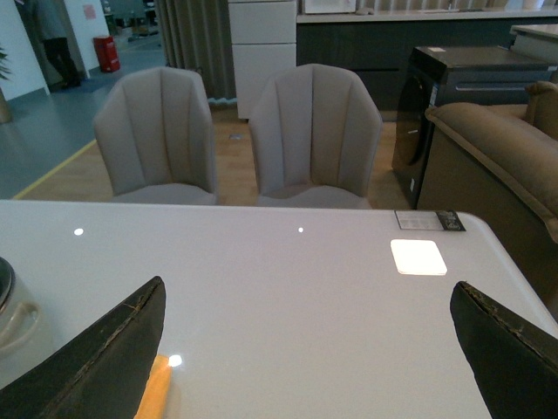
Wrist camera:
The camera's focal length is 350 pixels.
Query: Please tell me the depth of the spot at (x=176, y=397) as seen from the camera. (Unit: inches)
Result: Approximately 16.8 inches.
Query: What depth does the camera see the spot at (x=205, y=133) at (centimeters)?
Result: The depth is 123.8 centimeters.
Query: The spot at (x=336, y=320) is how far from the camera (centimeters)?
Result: It's 54.1 centimeters away.
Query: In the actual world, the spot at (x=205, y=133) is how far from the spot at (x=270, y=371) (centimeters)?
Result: It's about 95.3 centimeters.
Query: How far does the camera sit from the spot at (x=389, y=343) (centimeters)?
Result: Roughly 50.4 centimeters from the viewpoint.
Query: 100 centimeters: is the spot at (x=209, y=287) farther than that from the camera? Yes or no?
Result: No.
